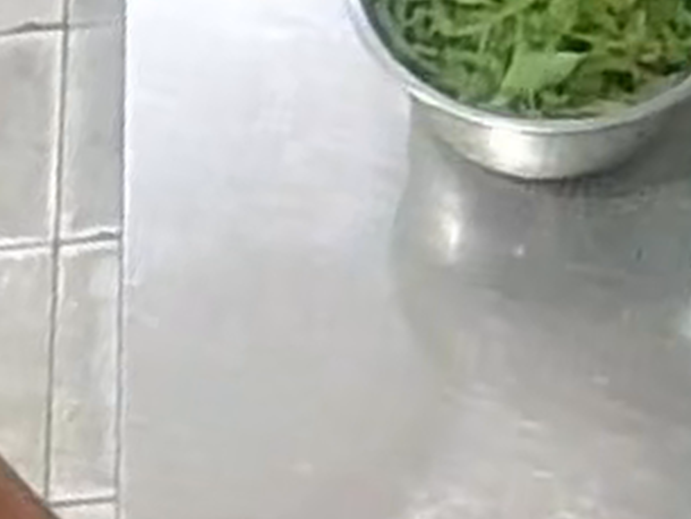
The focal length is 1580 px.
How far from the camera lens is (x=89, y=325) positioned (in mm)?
1731

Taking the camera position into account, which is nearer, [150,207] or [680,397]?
[680,397]

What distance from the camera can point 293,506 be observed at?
2.102 feet

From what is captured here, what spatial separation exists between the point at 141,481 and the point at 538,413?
0.164 metres

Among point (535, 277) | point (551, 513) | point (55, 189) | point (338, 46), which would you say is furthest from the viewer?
point (55, 189)

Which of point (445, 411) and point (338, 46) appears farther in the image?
point (338, 46)

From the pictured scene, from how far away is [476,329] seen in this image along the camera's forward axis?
67.8 cm

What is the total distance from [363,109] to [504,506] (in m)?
0.222

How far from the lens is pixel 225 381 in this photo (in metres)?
0.678

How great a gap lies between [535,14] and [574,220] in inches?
3.81

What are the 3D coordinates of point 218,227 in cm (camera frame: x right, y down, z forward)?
(-5.8, -1.5, 72.6)

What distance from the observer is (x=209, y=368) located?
68.3cm

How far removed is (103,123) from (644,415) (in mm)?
1313

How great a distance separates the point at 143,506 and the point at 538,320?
182 mm

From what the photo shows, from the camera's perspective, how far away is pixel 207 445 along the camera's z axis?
0.659m

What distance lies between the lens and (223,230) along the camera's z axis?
2.380 feet

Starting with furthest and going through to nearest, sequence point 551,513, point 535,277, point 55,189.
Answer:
1. point 55,189
2. point 535,277
3. point 551,513

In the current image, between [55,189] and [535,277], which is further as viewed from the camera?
[55,189]

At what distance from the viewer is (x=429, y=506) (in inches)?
24.80

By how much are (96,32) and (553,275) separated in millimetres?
1276

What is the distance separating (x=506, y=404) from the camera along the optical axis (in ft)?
2.147

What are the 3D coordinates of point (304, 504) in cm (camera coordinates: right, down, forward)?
(-1.6, 9.8, 64.0)

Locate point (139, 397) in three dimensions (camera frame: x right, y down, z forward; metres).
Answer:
(-0.086, 0.058, 0.672)
